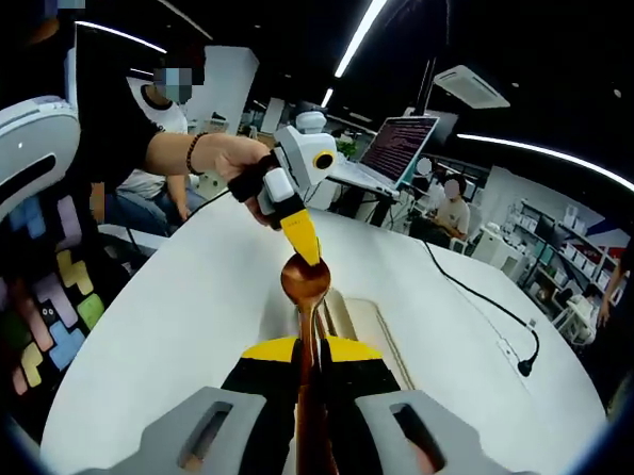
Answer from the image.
The photo places pixel x=159, y=328 at a depth of 15.5 cm.
Of the spoon at x=306, y=282 and pixel x=452, y=240, nearest the camera position is the spoon at x=306, y=282.
Checking pixel x=480, y=186 against pixel x=241, y=255, the farther from the camera turns out to be pixel x=480, y=186.
The estimated depth of pixel x=308, y=131 from the camera is 26.2 cm.
In this image, the depth of pixel x=181, y=279 is roughly 22.0 cm.
Pixel x=309, y=178 has a depth from the camera of 27.9 cm.
